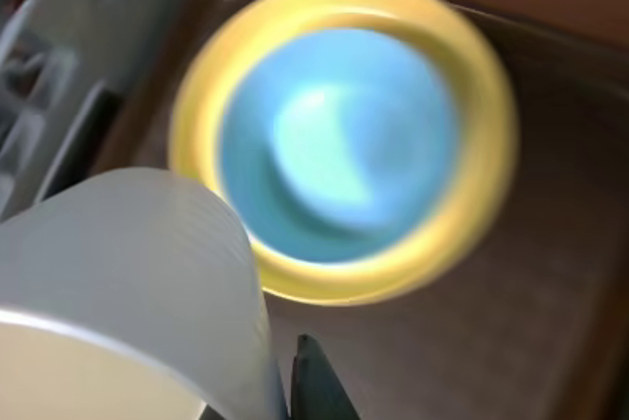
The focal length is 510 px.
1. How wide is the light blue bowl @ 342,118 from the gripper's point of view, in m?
Roughly 0.127 metres.
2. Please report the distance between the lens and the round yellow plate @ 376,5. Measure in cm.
Roughly 28.8 centimetres.
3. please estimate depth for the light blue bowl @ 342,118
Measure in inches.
Roughly 11.5 inches.
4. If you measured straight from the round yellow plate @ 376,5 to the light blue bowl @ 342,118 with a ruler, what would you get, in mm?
Roughly 67 millimetres.
